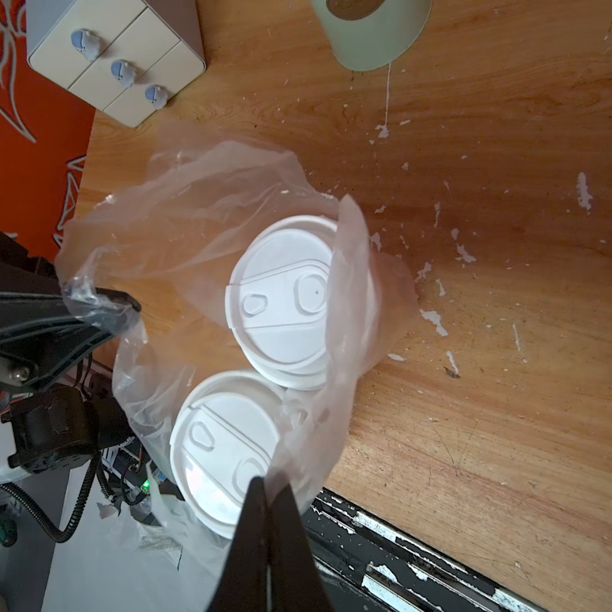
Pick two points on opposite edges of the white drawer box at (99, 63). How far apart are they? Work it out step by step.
Actual span ≈ 22.5 cm
Edge pixels: (29, 63), (205, 63)
Apparent span = 205 - 29 = 176 px
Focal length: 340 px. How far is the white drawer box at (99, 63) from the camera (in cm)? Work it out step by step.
Depth = focal length × actual span / apparent span = 340 × 22.5 / 176 = 43.5 cm
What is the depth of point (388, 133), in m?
0.353
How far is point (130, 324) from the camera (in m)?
0.162
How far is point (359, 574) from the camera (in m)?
0.321
